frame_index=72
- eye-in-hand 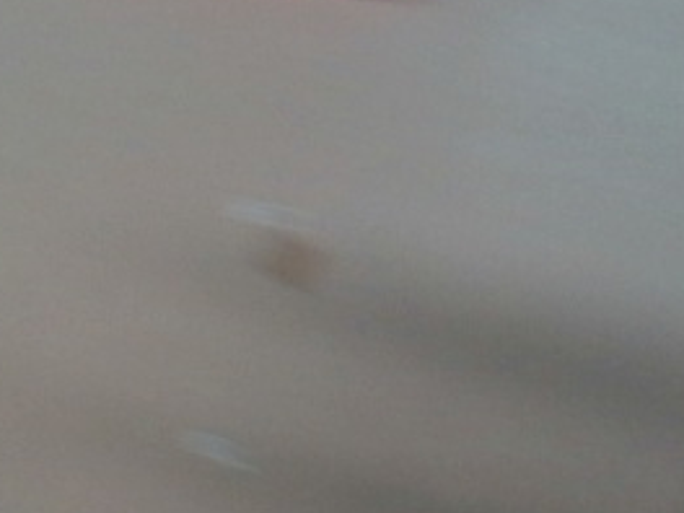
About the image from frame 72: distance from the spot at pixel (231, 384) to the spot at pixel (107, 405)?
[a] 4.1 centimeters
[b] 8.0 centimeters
b
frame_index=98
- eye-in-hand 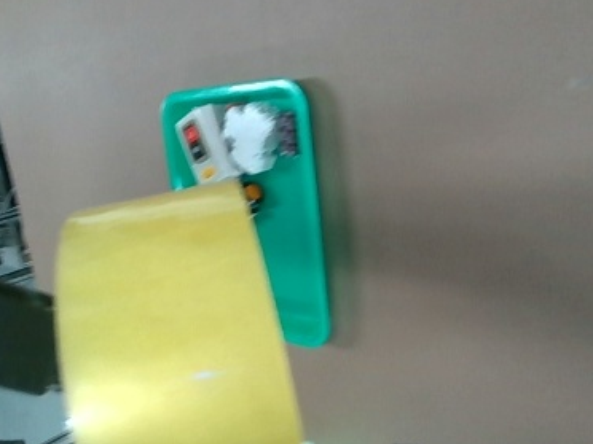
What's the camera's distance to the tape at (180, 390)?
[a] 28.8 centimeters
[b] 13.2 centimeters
b
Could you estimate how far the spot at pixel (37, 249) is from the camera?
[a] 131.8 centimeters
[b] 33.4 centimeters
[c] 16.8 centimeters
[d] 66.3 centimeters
a
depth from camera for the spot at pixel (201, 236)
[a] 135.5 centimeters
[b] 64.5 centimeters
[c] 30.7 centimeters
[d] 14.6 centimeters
d
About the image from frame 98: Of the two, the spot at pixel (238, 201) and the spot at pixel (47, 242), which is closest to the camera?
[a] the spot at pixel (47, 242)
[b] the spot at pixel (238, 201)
b
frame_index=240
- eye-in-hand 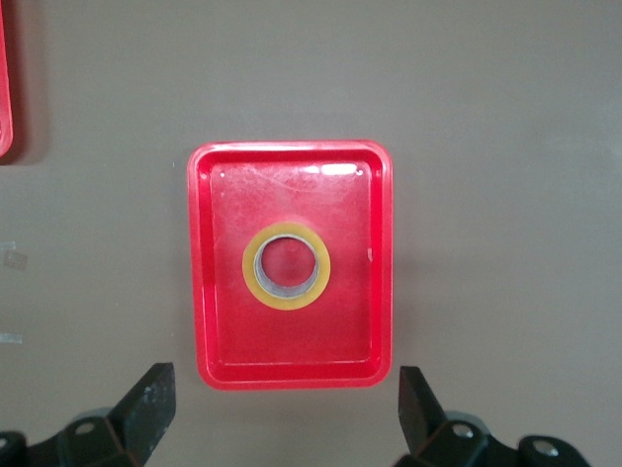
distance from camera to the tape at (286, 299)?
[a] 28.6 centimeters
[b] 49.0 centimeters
b
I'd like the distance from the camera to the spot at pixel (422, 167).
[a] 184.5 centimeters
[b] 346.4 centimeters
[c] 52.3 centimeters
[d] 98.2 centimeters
c
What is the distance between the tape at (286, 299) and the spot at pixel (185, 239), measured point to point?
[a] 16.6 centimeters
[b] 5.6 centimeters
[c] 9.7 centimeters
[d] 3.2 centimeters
a
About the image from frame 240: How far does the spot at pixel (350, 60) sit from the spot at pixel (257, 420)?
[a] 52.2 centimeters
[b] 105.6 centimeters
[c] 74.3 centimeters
a
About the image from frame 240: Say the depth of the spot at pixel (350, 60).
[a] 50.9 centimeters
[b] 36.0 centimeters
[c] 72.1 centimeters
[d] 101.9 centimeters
a
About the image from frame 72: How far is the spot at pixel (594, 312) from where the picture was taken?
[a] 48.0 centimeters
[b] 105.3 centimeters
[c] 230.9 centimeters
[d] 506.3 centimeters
a
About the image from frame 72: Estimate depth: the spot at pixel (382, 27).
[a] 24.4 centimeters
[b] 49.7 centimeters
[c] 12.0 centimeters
b
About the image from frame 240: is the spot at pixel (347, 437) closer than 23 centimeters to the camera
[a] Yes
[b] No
b
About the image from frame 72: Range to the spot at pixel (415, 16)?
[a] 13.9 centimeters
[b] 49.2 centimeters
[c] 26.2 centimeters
b
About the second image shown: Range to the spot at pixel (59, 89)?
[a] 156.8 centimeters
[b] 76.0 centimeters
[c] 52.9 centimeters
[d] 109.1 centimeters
d
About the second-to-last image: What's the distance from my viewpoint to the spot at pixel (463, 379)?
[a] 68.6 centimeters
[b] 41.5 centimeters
a
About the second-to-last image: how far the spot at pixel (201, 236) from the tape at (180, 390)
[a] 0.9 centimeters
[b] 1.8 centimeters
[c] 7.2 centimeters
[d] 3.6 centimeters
d
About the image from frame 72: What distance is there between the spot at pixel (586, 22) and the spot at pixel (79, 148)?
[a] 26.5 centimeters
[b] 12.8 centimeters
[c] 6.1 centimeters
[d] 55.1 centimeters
a
